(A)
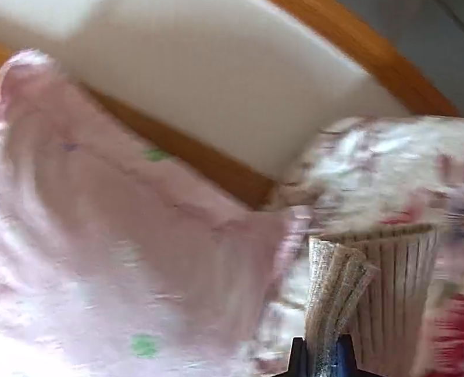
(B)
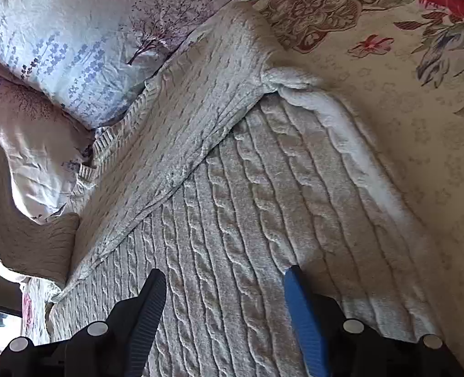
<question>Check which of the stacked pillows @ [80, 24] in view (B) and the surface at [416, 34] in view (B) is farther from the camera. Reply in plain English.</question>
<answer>Of the stacked pillows @ [80, 24] in view (B) and the surface at [416, 34] in view (B), the camera is farther from the stacked pillows @ [80, 24] in view (B).</answer>
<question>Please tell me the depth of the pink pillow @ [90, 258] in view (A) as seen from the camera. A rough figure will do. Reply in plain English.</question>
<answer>The distance from the camera to the pink pillow @ [90, 258] in view (A) is 0.27 meters.</answer>
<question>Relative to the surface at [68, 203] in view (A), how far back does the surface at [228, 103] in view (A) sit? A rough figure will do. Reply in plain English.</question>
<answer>The range offset of the surface at [228, 103] in view (A) beyond the surface at [68, 203] in view (A) is 0.13 meters.</answer>
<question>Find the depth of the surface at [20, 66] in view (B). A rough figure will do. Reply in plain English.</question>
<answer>From the lens, the surface at [20, 66] in view (B) is about 0.30 meters away.</answer>
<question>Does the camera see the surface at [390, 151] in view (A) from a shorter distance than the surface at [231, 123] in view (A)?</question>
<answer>yep</answer>
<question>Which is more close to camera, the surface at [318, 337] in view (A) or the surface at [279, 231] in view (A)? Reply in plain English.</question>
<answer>Of the two, the surface at [318, 337] in view (A) and the surface at [279, 231] in view (A), the one nearest the camera is the surface at [318, 337] in view (A).</answer>
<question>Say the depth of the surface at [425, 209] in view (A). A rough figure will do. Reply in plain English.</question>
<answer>The surface at [425, 209] in view (A) is at a depth of 0.21 meters.</answer>
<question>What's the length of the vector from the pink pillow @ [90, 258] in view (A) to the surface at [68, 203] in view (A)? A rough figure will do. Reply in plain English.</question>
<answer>A string stretched from the pink pillow @ [90, 258] in view (A) to the surface at [68, 203] in view (A) would measure 0.05 meters.</answer>
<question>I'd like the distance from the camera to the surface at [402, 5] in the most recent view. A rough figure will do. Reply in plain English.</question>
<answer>Seen from the camera, the surface at [402, 5] in the most recent view lies at a depth of 0.13 meters.</answer>
